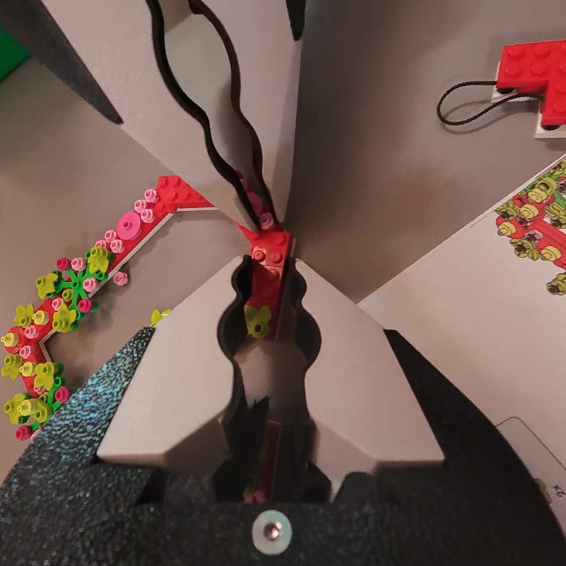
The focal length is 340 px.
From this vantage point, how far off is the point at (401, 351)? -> 8.8 centimetres
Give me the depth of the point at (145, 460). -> 6.0 centimetres
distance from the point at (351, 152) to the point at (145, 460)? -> 14.7 centimetres
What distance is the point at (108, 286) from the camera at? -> 19.0 centimetres
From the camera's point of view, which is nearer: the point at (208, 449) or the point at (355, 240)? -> the point at (208, 449)
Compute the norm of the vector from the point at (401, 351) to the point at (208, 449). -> 5.3 centimetres
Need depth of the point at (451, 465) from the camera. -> 6.3 centimetres
